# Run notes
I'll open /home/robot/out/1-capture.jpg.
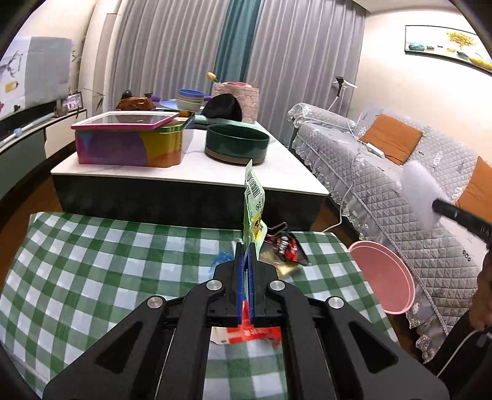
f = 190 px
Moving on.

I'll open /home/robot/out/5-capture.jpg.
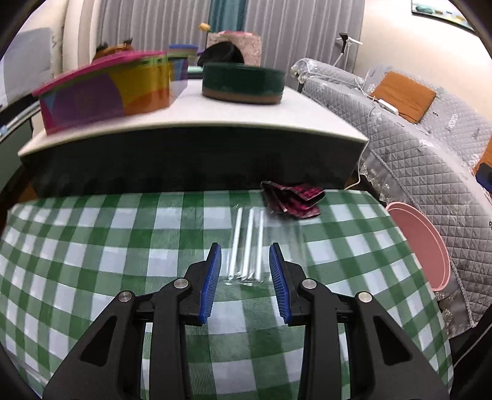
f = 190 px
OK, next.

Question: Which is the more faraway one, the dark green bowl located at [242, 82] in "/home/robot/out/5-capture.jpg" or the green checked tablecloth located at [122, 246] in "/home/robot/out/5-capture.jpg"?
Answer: dark green bowl

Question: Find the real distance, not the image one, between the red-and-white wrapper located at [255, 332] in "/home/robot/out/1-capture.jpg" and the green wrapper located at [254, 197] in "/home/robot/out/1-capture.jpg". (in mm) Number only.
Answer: 177

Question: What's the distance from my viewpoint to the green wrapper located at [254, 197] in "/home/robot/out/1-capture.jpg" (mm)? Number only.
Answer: 167

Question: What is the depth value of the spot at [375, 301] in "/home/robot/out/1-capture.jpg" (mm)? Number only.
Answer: 255

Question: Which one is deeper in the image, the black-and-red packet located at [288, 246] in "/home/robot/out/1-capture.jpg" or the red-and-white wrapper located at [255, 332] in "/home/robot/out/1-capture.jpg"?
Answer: black-and-red packet

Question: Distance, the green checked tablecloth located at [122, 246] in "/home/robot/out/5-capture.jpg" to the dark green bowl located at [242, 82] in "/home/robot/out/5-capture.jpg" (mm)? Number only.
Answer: 269

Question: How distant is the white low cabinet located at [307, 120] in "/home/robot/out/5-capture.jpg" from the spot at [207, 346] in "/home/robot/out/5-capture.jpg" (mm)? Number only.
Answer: 293

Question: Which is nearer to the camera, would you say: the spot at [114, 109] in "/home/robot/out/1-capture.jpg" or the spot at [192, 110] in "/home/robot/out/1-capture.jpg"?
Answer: spot at [192, 110] in "/home/robot/out/1-capture.jpg"

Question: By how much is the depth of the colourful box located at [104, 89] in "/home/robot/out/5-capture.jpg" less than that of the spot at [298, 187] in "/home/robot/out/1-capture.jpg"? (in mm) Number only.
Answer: 194

